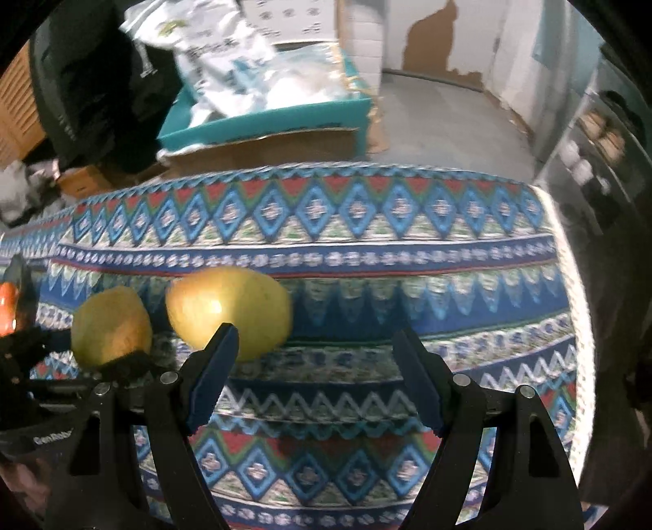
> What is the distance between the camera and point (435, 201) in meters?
0.193m
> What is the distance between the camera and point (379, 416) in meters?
0.146m
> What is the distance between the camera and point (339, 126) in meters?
0.351m
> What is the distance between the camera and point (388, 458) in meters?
0.130m
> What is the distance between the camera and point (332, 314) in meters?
0.180m
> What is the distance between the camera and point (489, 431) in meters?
0.123m
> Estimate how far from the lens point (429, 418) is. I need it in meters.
0.065m
